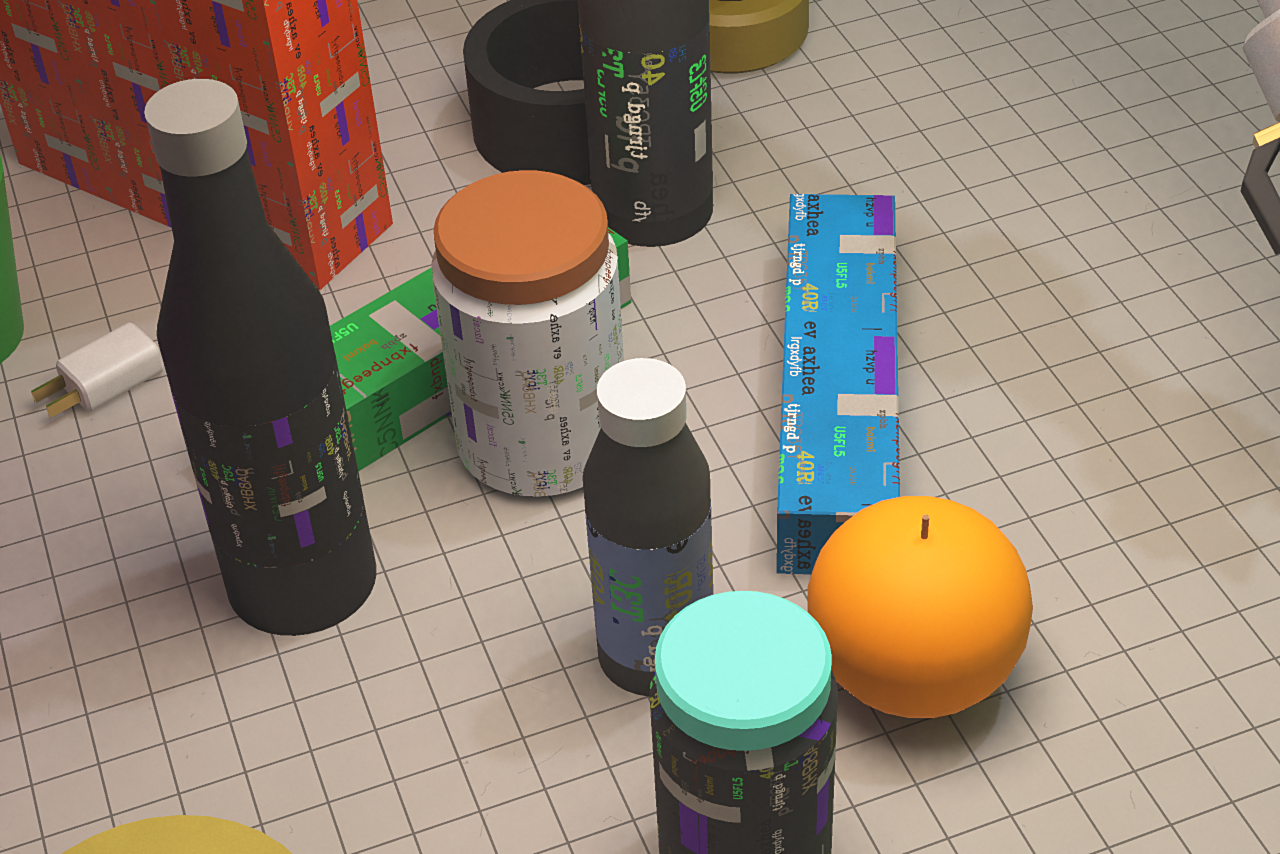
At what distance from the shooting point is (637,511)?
0.72 meters

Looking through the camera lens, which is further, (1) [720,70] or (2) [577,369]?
(1) [720,70]

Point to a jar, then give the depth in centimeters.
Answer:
(526, 326), 79.4 centimeters

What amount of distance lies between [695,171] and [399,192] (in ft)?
0.50

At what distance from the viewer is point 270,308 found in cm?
71.8

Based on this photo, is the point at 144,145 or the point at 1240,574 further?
the point at 144,145

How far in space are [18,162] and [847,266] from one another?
1.393ft

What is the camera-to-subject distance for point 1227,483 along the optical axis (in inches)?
33.73

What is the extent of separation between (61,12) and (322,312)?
286mm

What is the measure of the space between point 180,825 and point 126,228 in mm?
390

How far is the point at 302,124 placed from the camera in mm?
908

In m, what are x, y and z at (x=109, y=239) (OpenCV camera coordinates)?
(-0.252, -0.089, 0.999)

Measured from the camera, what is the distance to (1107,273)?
3.122ft

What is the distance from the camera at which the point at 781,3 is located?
105.5 centimetres

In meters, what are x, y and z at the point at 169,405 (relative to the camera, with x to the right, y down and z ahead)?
(-0.205, -0.009, 0.916)

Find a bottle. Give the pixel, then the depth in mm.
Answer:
(255, 380), 725 mm

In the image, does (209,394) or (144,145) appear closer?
(209,394)

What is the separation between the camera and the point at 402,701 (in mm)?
795

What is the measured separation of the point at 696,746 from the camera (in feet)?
2.15
